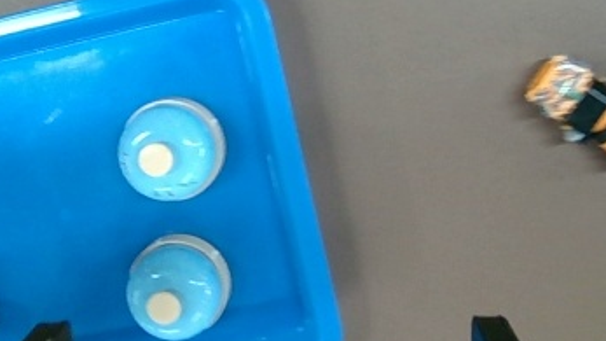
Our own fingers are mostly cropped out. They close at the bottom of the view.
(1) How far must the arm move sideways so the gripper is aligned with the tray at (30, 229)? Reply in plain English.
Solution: It comes to 0.176 m left.
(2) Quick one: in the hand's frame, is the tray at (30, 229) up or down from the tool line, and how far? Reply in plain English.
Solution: It's 0.069 m down.
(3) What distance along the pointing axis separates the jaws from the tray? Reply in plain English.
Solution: Around 0.277 m to go.
